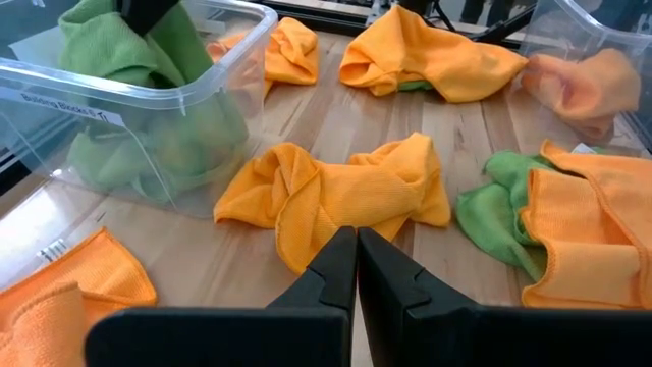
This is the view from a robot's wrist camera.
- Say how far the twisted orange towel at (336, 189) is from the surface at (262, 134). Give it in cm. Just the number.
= 15.6
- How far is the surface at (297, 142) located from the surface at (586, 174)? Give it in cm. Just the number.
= 31.7
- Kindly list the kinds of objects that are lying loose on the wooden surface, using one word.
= Cloths
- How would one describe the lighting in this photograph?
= Bright and clear
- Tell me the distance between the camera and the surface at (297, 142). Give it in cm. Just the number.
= 42.0
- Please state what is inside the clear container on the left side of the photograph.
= A green cloth is inside the clear container on the left.
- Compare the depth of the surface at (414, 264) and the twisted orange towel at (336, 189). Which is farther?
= twisted orange towel at (336, 189)
